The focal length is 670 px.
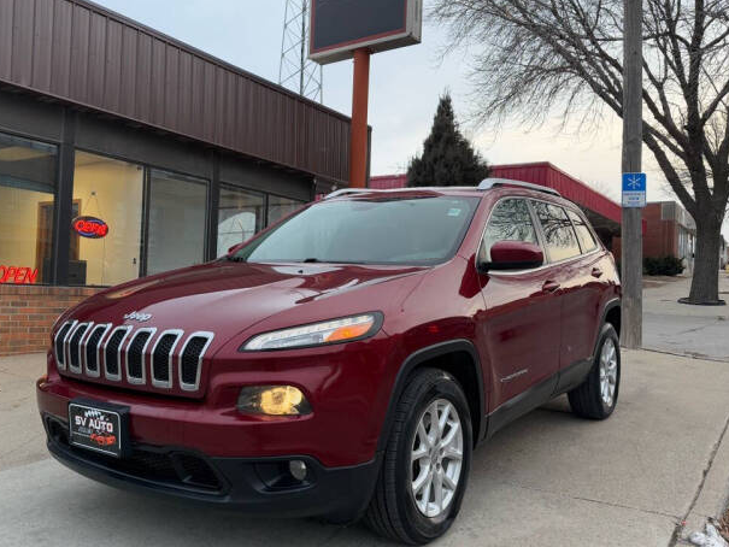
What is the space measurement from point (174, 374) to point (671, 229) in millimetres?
48187

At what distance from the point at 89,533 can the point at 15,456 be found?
58.9 inches

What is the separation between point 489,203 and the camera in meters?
3.94

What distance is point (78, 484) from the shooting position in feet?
11.8

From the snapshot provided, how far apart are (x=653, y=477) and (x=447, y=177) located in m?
18.7

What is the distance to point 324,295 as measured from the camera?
2.77 metres

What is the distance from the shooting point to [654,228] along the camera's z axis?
145 ft

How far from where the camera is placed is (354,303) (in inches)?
108

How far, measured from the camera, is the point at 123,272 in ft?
31.5

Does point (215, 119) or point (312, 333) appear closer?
point (312, 333)

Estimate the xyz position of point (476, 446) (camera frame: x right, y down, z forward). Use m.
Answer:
(0.57, 0.89, 3.49)

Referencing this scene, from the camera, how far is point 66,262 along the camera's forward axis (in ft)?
28.1

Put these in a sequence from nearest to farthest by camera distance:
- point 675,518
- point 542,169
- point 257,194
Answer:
point 675,518, point 257,194, point 542,169

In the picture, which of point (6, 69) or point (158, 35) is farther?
point (158, 35)

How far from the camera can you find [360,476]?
2571 mm

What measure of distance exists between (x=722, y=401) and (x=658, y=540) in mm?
3689

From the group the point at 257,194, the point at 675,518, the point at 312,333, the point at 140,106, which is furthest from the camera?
the point at 257,194

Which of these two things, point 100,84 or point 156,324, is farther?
point 100,84

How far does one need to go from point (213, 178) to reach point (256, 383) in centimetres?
882

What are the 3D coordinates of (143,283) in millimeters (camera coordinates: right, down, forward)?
(-1148, 53, 3416)

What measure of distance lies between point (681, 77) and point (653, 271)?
841 inches

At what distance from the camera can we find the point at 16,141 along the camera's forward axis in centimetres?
794

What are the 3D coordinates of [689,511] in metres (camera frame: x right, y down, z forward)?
(1.65, 1.21, 3.52)
